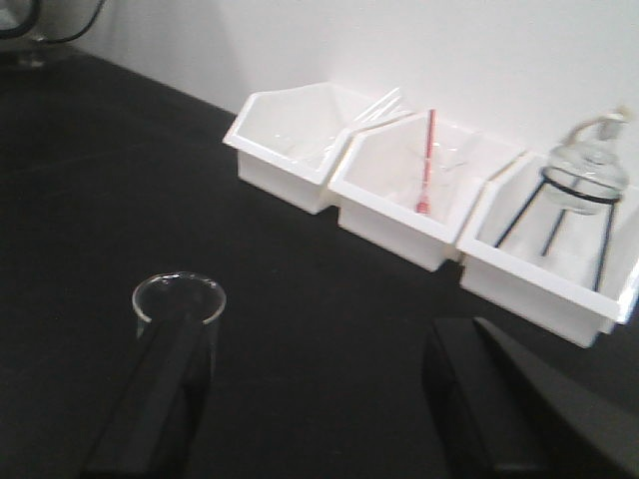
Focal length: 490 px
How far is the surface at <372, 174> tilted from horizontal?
around 76°
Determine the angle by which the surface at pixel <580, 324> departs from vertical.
around 22°
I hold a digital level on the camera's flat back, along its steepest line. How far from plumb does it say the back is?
around 30°
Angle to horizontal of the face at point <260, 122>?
around 82°
